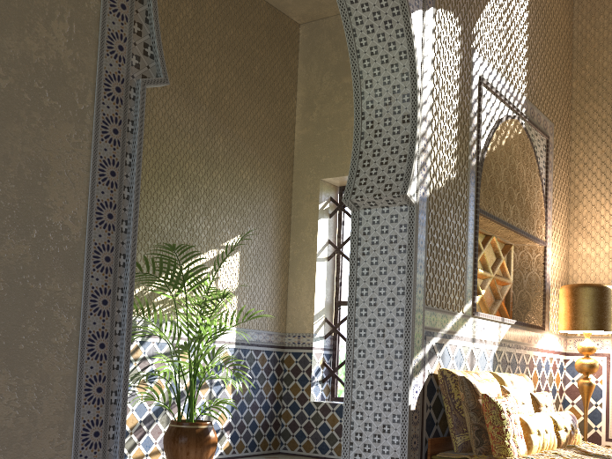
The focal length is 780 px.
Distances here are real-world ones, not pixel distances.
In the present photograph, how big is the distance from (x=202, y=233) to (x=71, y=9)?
8310mm

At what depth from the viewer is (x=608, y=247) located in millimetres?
11142

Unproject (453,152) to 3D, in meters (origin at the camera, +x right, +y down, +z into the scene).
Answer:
(1.53, -0.79, 8.20)

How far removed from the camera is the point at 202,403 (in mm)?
12142

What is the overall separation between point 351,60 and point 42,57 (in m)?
4.27

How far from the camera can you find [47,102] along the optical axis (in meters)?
4.05

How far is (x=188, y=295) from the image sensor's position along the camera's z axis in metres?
11.7

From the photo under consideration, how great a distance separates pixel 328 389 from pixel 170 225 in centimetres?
439

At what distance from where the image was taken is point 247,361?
13.2 m

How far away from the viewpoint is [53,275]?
157 inches

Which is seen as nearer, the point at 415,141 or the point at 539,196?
the point at 415,141

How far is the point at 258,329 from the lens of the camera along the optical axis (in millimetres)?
13457

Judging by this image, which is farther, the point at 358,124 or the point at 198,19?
the point at 198,19

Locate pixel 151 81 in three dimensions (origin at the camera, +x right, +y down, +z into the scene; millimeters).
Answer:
(-889, -841, 4610)

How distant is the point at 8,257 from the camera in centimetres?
378

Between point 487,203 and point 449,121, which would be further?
point 487,203

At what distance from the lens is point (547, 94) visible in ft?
35.7

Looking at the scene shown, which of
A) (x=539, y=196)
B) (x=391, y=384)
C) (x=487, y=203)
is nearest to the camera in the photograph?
(x=391, y=384)

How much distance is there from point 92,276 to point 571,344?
8.70 metres

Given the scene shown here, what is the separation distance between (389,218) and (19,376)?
4.39m

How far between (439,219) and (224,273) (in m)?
5.72

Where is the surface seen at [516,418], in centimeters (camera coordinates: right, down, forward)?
(201, 180, 728)

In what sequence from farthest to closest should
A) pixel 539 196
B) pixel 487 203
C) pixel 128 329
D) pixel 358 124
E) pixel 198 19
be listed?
pixel 198 19, pixel 539 196, pixel 487 203, pixel 358 124, pixel 128 329
